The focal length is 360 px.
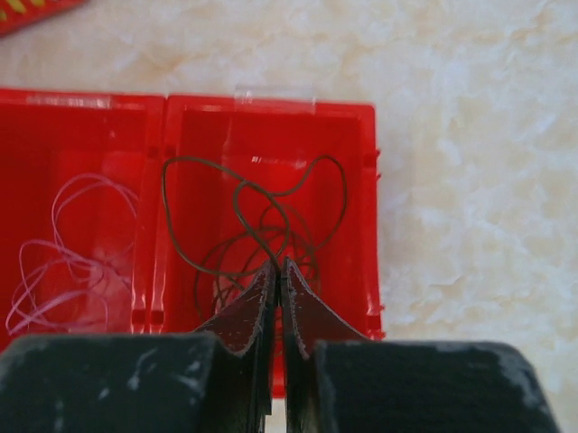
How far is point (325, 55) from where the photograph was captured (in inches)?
11.52

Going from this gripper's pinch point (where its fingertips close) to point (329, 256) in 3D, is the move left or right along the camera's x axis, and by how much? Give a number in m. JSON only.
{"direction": "right", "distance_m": 0.033}

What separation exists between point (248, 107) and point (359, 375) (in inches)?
7.34

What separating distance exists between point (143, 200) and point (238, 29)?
7.29 inches

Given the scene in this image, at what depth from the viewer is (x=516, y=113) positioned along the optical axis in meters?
0.292

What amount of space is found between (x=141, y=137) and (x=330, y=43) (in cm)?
17.3

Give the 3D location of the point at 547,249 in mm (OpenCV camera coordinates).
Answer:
(204, 24, 275)

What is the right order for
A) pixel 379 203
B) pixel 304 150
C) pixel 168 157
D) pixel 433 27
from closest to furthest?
pixel 168 157 < pixel 304 150 < pixel 379 203 < pixel 433 27

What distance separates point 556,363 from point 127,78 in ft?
1.308

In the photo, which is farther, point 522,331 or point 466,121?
point 466,121

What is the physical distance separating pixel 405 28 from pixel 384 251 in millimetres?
192

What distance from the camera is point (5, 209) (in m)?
0.222

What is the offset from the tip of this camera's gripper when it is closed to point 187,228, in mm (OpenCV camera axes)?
(-55, -15, 56)

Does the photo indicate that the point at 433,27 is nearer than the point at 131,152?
No

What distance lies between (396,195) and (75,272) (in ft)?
0.809

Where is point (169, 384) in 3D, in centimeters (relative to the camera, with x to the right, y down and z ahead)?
(-1.1, 1.5, 3.1)

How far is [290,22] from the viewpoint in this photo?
0.296 metres

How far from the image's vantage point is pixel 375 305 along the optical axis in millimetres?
187

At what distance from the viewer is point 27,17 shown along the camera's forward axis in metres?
0.272

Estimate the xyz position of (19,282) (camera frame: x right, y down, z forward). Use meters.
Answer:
(-0.179, 0.042, 0.233)

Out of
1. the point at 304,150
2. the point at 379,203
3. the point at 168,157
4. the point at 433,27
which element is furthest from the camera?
the point at 433,27

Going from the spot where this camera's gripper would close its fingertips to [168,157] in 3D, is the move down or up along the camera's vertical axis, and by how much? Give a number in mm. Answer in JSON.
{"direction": "up", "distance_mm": 54}

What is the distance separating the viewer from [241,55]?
0.289 metres

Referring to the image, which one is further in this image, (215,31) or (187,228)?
(215,31)

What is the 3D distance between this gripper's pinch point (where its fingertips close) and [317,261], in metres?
0.117

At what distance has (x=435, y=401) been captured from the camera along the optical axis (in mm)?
30

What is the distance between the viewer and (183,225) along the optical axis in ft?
0.657
